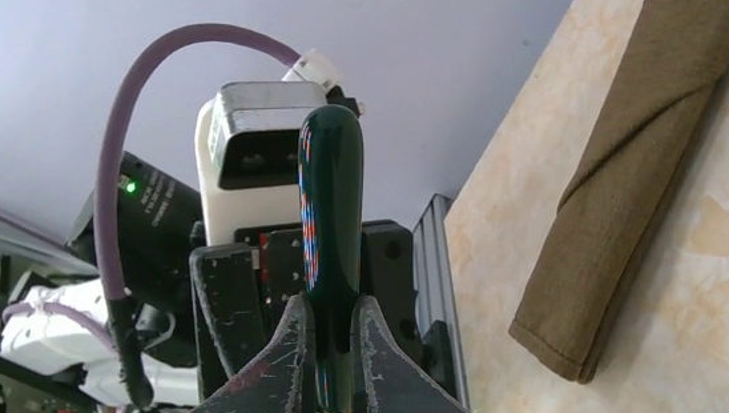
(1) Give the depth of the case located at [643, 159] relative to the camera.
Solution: Roughly 32 cm
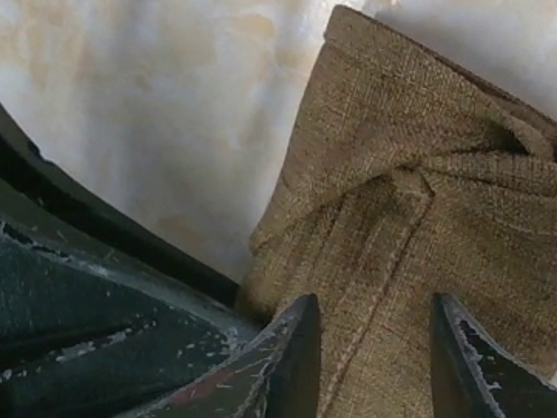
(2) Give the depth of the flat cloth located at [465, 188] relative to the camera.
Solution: Roughly 15 cm
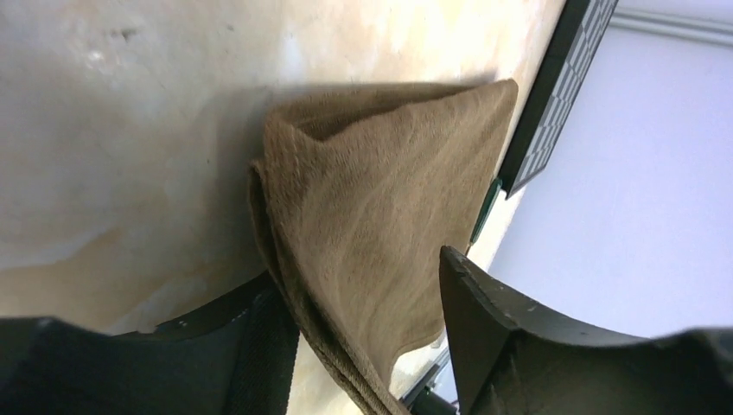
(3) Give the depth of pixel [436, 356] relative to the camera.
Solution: Roughly 64 cm
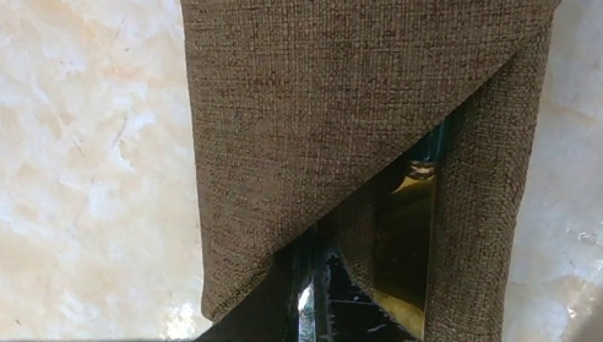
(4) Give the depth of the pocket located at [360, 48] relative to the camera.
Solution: Roughly 12 cm
